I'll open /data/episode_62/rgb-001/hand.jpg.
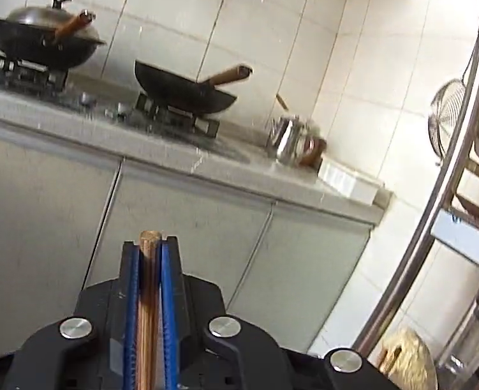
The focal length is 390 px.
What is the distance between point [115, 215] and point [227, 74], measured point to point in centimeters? 40.0
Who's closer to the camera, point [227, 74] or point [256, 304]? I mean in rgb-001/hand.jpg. point [227, 74]
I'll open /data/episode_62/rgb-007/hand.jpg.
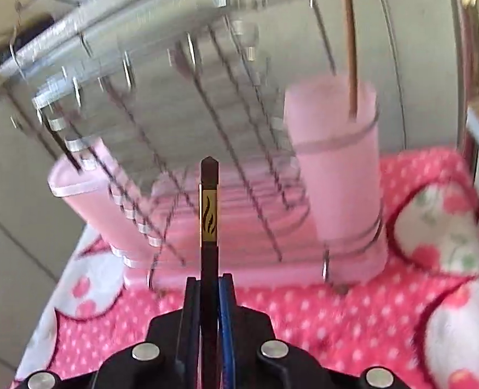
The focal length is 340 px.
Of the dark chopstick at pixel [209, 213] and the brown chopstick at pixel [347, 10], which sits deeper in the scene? brown chopstick
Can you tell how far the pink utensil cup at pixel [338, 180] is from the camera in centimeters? 20.7
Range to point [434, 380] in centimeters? 18.8
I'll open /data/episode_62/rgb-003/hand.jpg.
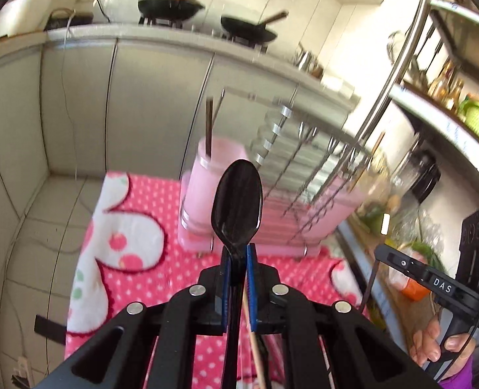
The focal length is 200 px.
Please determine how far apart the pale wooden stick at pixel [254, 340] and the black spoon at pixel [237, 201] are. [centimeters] 20.7
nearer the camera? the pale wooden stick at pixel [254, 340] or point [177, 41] pale wooden stick at pixel [254, 340]
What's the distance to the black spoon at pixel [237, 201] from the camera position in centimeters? 13.3
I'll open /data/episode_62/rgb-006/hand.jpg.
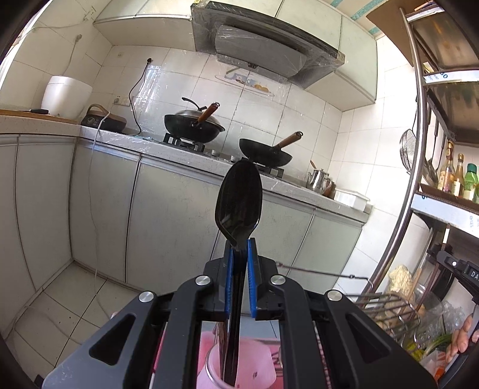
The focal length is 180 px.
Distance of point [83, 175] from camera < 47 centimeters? No
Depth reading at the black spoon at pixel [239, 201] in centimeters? 13.0
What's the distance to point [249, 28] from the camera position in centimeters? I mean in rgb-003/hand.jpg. 71.2
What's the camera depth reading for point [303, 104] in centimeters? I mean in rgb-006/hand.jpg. 122.7
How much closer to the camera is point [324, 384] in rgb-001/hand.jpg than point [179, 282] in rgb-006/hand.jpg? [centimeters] 70.6
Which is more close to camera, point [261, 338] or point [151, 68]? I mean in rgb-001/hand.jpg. point [261, 338]
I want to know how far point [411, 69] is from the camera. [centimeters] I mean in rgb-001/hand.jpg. 112.0
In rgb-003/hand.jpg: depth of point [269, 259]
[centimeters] 34.8
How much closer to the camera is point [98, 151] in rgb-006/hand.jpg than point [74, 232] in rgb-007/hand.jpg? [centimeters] 54.9
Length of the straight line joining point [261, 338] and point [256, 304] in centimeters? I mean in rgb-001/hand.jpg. 104.4
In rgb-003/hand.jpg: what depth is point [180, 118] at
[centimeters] 79.3
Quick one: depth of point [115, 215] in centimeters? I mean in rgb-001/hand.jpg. 84.5
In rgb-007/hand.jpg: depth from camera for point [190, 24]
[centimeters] 15.1
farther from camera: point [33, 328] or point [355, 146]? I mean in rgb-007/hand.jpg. point [33, 328]
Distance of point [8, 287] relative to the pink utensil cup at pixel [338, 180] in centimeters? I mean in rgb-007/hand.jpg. 100.6
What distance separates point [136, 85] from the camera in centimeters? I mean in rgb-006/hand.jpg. 101.2
